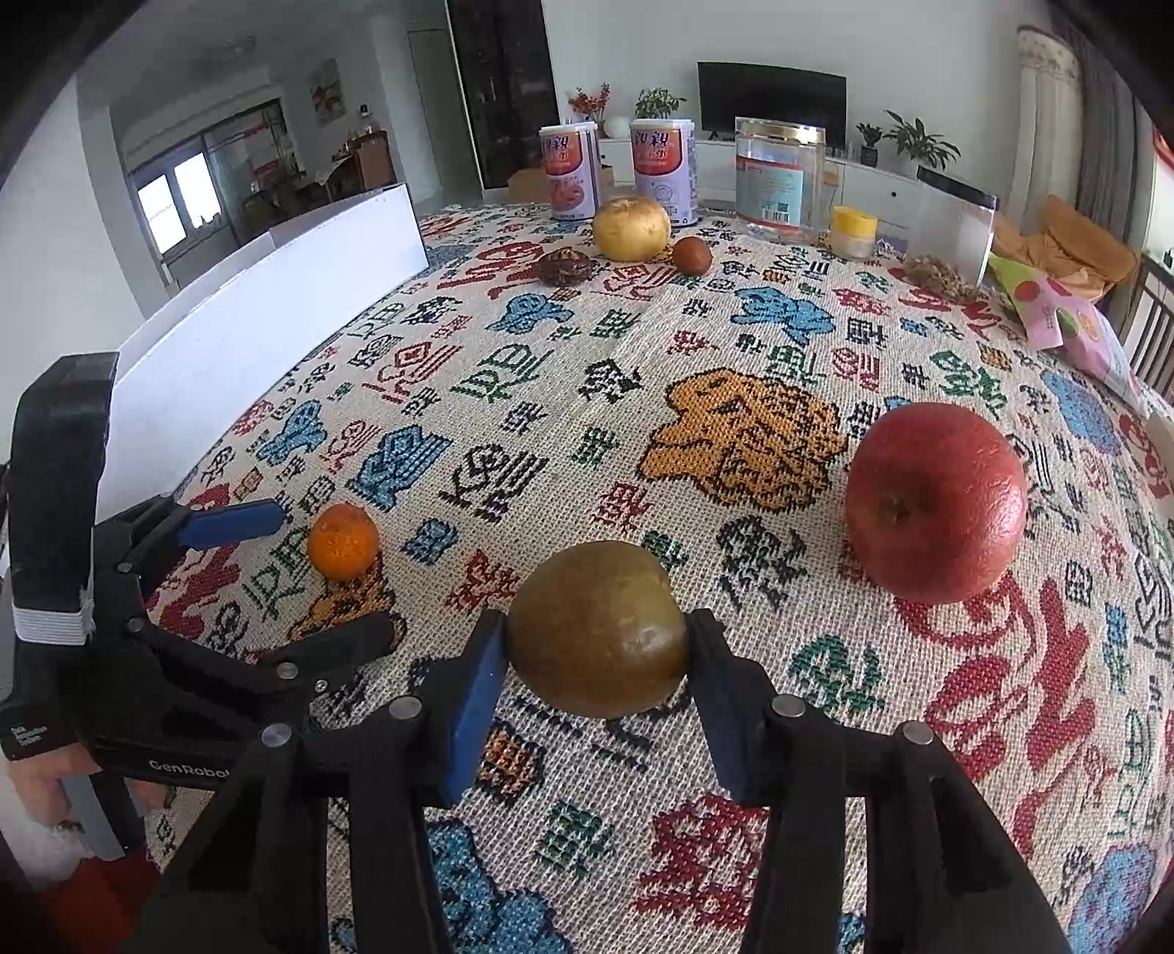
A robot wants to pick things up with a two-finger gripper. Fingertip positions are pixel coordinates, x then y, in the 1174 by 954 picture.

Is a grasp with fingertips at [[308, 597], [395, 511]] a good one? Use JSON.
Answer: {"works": true}

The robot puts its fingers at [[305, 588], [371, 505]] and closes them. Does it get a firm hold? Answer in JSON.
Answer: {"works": true}

